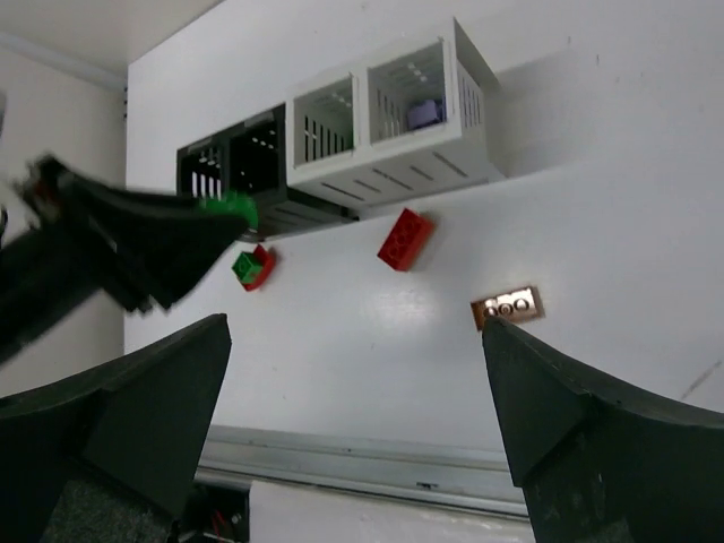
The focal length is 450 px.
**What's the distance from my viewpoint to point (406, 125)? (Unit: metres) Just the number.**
0.46

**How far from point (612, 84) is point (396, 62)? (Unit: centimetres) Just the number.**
20

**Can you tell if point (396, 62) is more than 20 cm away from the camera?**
yes

